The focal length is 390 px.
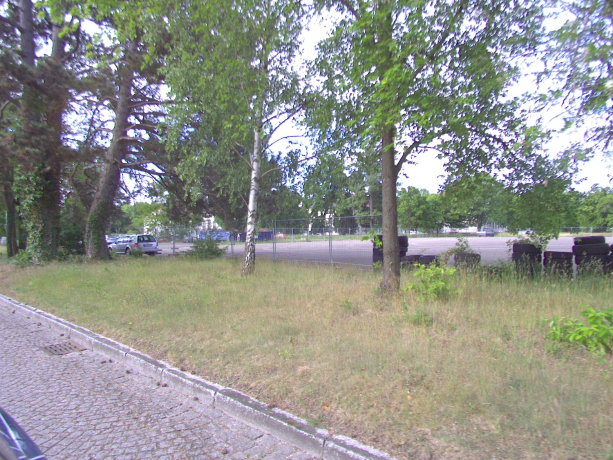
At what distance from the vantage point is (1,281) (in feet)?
40.3

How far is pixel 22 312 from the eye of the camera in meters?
8.06

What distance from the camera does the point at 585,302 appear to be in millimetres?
5952

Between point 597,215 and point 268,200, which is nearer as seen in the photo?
point 597,215

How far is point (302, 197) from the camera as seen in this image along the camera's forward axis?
1068cm

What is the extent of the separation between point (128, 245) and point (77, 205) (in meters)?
5.00

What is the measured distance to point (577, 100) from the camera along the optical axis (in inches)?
100

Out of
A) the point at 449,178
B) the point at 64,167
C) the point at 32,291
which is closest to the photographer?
the point at 449,178

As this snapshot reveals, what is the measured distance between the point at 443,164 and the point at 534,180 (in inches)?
108

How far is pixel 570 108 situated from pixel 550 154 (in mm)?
6289

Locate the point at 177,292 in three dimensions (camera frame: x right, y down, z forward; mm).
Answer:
(-2760, 1296, 8439)

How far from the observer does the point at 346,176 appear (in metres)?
10.2

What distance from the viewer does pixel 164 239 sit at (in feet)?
204

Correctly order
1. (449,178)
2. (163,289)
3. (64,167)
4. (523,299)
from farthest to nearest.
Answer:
(64,167)
(163,289)
(449,178)
(523,299)

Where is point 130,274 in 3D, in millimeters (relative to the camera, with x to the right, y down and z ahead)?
(-5007, 1227, 11264)

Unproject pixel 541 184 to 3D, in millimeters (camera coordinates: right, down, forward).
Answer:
(4758, -888, 7808)

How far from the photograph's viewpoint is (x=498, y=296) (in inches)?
255

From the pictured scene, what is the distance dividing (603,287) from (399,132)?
5.30 metres

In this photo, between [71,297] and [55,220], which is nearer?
[71,297]

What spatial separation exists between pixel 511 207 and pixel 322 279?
14.9ft

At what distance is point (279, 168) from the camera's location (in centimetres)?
1050

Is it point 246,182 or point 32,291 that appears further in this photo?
point 246,182

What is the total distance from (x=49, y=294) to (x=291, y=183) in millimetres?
6714
